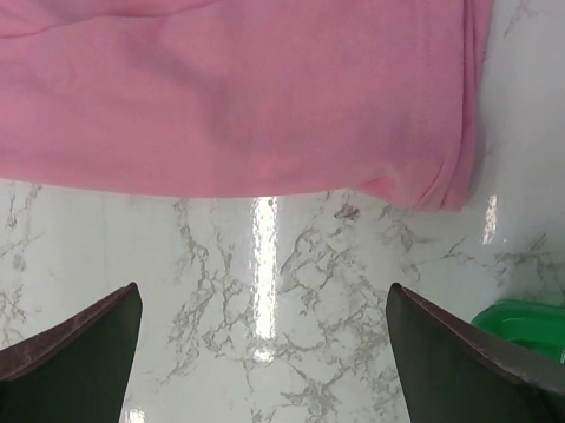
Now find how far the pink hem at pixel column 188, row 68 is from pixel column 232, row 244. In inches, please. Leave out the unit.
4.1
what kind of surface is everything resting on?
a shiny, marble-patterned surface
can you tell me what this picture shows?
a pink piece of cloth lies on a white marble-look surface, with two dark gripper fingers at the bottom and part of a green object at the right edge.
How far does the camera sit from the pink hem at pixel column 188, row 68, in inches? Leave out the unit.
10.5
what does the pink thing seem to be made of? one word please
fabric
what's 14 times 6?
it's 84
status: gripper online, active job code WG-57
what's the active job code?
WG-57
